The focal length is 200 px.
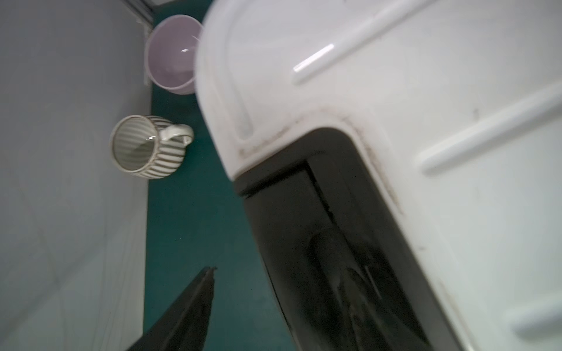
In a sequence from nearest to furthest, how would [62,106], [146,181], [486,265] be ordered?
1. [486,265]
2. [62,106]
3. [146,181]

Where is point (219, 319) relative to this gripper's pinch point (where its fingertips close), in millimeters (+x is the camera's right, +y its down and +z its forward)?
(-105, 189, 246)

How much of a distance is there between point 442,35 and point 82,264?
19.96 inches

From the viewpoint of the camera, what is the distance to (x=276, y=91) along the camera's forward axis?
0.106 metres

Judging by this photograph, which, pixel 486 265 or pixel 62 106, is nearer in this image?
pixel 486 265

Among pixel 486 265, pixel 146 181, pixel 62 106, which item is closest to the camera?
pixel 486 265

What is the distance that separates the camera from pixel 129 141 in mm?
343

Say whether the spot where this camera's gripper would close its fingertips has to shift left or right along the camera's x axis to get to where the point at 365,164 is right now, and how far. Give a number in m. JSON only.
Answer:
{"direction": "right", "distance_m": 0.038}

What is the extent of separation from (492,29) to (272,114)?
105mm

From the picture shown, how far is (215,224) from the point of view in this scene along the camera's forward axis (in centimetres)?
35.2

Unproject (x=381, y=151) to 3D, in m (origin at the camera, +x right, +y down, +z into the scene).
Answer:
(0.053, -0.010, 0.101)

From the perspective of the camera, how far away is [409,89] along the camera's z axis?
9.7 centimetres

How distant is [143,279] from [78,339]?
0.350 ft

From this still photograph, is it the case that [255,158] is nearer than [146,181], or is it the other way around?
[255,158]

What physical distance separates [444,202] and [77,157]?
47.3 cm

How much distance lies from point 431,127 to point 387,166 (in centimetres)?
2.4

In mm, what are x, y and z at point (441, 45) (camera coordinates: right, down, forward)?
(77, -57, 93)

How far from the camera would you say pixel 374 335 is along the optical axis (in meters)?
0.067

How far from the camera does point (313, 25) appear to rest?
0.106m

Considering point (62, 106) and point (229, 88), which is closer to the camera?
point (229, 88)

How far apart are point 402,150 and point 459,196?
34mm

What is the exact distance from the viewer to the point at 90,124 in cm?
34.2

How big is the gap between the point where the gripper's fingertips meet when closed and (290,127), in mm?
73

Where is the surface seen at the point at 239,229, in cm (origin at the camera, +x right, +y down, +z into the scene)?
(-6.9, 9.3, 34.2)

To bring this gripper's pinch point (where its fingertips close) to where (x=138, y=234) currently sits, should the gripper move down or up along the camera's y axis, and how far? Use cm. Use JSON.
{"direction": "down", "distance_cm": 6.4}

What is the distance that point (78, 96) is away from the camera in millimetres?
327

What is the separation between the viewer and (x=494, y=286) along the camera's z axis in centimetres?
9.0
